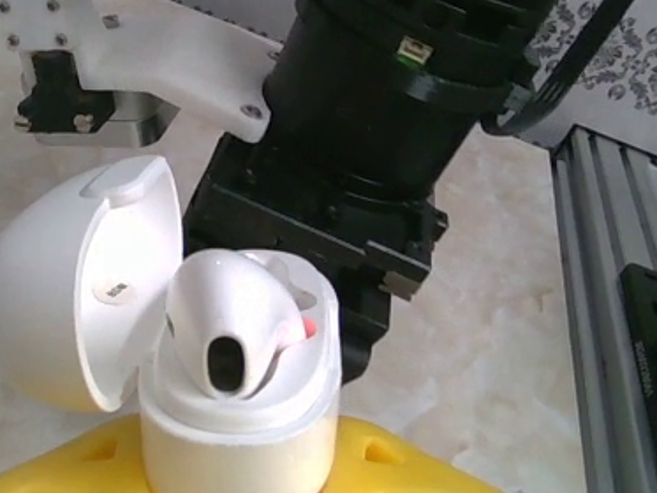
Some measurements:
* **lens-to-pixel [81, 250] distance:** 63mm
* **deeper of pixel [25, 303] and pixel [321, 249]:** pixel [321, 249]
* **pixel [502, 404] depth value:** 366mm
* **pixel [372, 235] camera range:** 177mm
